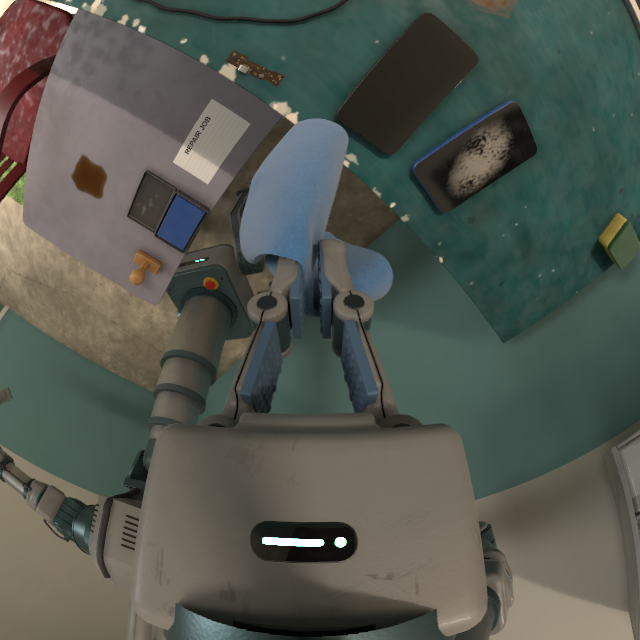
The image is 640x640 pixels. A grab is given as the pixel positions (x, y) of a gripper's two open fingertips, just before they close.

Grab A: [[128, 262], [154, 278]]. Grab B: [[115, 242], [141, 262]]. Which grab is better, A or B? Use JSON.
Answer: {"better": "A", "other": "finger_hits_object"}

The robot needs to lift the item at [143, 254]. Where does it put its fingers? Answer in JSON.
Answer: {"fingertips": [[127, 263], [154, 281]]}

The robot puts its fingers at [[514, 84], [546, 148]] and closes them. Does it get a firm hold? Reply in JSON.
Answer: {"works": false, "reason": "misses"}

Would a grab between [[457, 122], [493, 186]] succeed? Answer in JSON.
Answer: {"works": true}

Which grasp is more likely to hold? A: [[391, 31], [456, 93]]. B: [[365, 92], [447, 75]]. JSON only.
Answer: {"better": "A", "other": "too_narrow"}

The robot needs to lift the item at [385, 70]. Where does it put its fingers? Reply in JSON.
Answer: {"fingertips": [[369, 53], [441, 111]]}

